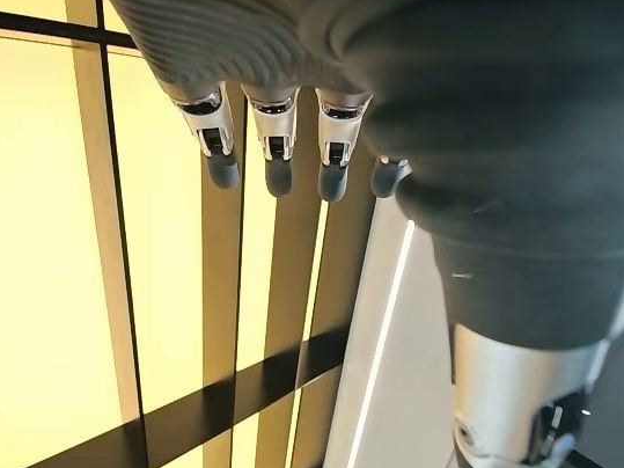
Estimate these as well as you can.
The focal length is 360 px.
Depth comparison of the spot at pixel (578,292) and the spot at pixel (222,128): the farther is the spot at pixel (222,128).
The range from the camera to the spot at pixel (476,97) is 4.8 centimeters.
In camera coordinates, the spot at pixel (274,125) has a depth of 15.7 centimeters.
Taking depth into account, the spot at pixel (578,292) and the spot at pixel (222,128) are 12.8 centimeters apart.
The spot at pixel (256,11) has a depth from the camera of 7.1 centimeters.
